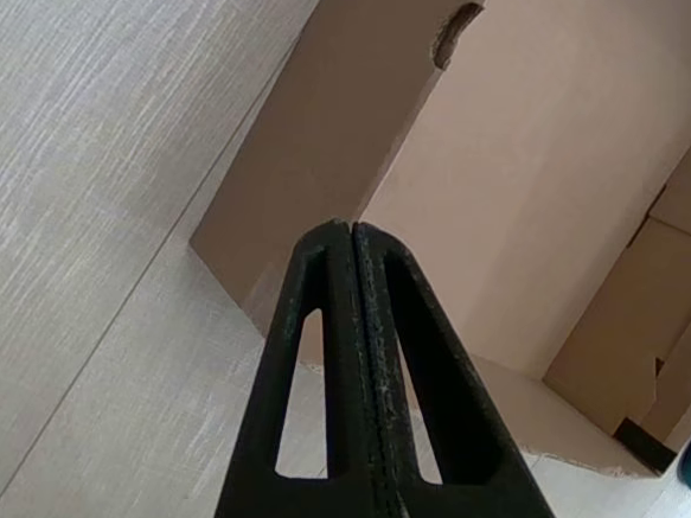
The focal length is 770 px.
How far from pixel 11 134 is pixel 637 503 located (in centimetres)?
64.0

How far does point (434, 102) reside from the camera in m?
0.447

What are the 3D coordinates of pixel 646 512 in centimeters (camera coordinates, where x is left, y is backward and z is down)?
(-28.2, -74.4, 24.0)

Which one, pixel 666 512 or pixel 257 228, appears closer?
pixel 257 228

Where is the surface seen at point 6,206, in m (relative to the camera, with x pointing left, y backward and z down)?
(0.157, -0.345, -0.024)

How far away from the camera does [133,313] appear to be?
1.306ft

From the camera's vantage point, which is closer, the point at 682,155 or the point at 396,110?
the point at 396,110

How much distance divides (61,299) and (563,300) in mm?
354

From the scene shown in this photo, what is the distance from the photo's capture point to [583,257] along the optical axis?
559 mm

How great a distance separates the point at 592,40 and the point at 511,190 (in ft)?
0.334

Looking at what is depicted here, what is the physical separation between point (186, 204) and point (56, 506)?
0.615ft

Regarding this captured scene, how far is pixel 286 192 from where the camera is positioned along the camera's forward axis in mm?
356

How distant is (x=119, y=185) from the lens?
0.369 m

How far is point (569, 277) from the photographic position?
0.560 metres

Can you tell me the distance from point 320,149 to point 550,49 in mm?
199

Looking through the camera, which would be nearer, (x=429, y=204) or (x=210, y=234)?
(x=210, y=234)

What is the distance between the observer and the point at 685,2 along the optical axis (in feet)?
1.702

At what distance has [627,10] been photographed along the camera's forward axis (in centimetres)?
49.5

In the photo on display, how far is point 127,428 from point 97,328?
0.220 feet

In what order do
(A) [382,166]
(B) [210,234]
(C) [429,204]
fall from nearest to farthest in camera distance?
(A) [382,166] < (B) [210,234] < (C) [429,204]

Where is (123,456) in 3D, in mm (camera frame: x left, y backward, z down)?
(127, -428, 113)

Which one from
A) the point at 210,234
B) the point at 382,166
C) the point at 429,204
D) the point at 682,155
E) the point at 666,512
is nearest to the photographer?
the point at 382,166

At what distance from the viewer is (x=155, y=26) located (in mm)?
351
